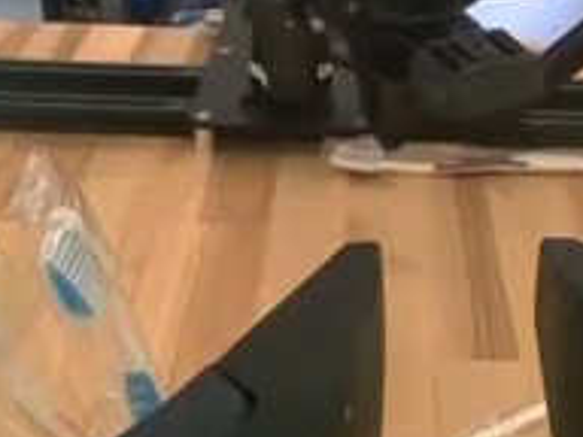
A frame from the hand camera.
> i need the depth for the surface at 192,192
Approximately 62.2 centimeters.
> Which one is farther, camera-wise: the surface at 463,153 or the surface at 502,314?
The surface at 463,153 lies farther out.
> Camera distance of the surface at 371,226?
59.0 centimeters.
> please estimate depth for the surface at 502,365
About 48.6 centimeters from the camera.
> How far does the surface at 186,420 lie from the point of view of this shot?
The camera is 6.8 centimeters from the surface at 186,420.
